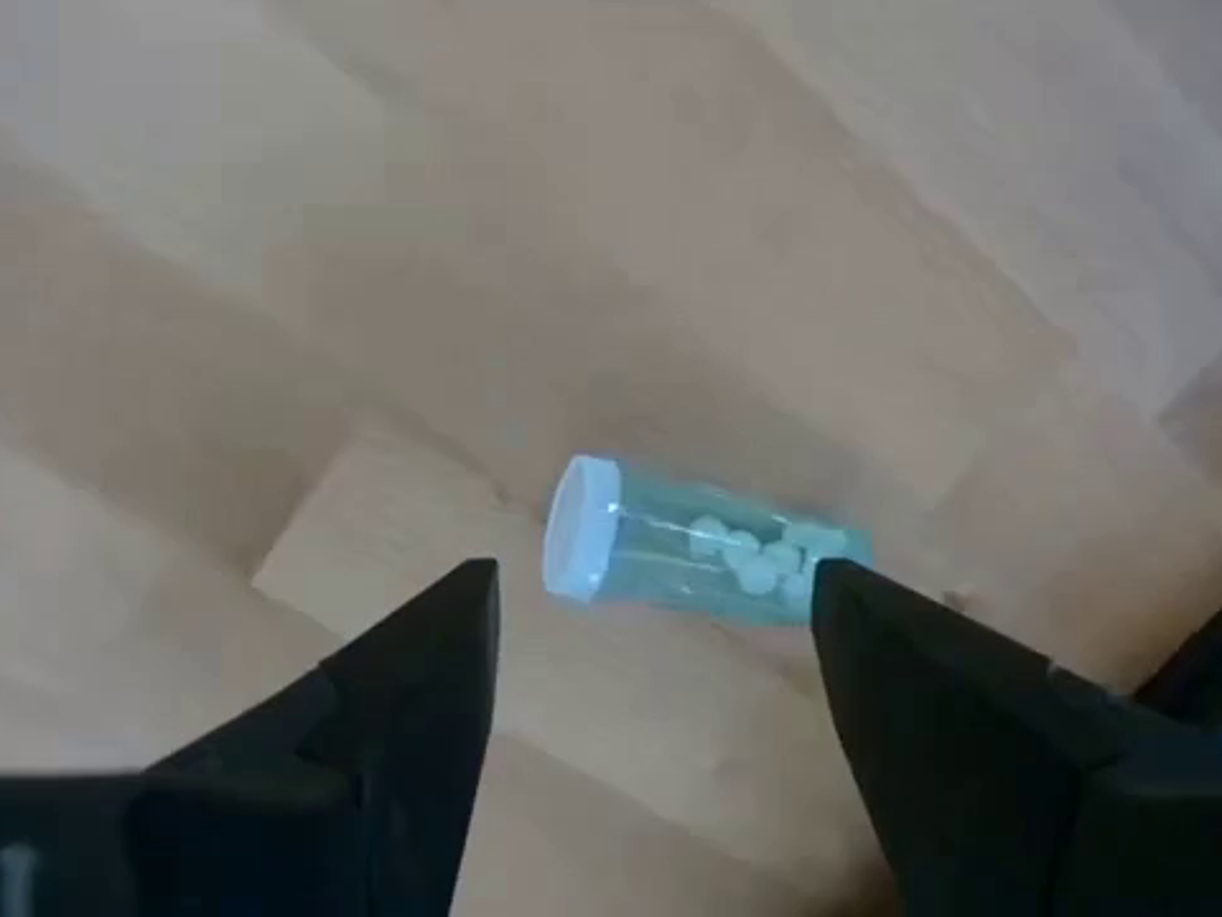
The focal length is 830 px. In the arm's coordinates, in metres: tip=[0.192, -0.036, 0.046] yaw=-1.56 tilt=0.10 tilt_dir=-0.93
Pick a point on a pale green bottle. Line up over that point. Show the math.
Pale green bottle: pixel (693, 548)
Going straight down, the gripper lands at: (623, 458)
Gap right in the image ≈ 0.013 m
Gap up in the image ≈ -0.016 m
Image right, in the arm's axes = (cos(yaw), sin(yaw)) = (cos(-1.56), sin(-1.56)) = (0.011, -1.000)
Image up, in the arm's axes = (-sin(yaw), cos(yaw)) = (1.000, 0.011)
Move = gap right × image right + gap up × image up = 0.013 × (0.011, -1.000) + (-0.016) × (1.000, 0.011) = (-0.016, -0.013) m
Target = tip + move = (0.192, -0.036) + (-0.016, -0.013) = (0.176, -0.049) m
Distance to move = √((-0.016)² + (-0.013)²) = 0.021 m
Lined up before moving (within 0.02 m)? 0.021 ≥ 0.02, so no
